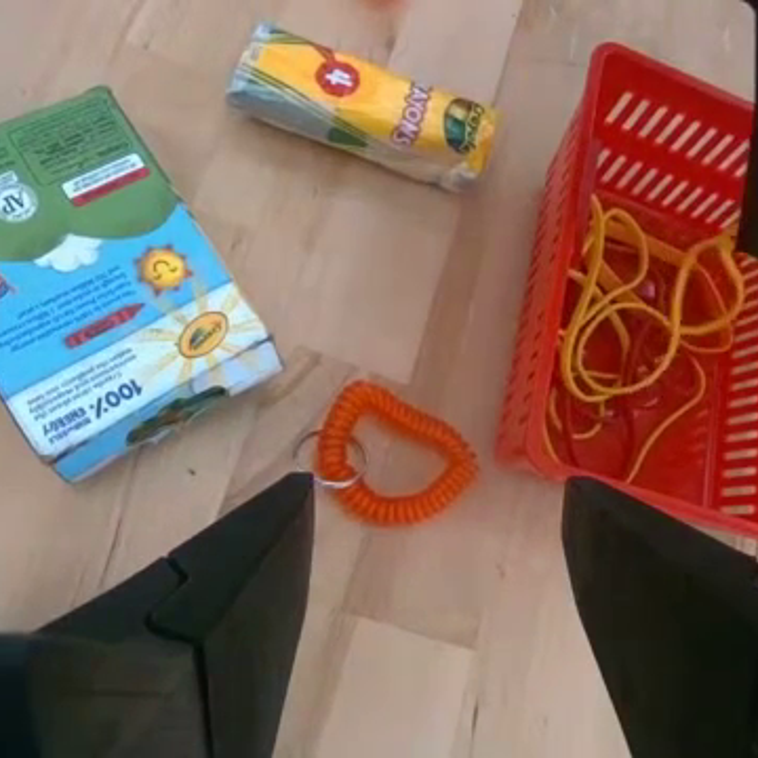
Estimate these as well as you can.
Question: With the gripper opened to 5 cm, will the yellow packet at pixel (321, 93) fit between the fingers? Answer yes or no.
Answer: yes

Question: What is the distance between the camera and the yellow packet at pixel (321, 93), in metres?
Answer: 0.236 m

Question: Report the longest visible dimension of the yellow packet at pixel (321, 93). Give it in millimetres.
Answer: 92 mm

